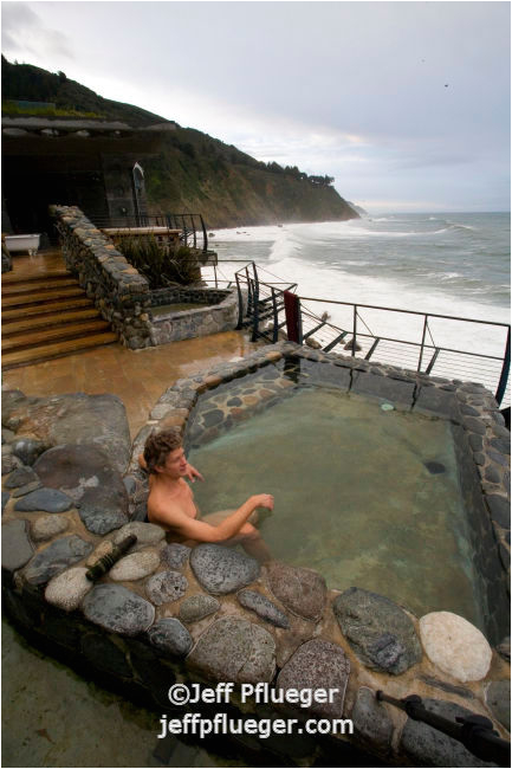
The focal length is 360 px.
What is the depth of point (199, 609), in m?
1.881
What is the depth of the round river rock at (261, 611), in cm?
188.3
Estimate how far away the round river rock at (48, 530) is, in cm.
229.9
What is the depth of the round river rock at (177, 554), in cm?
214.9
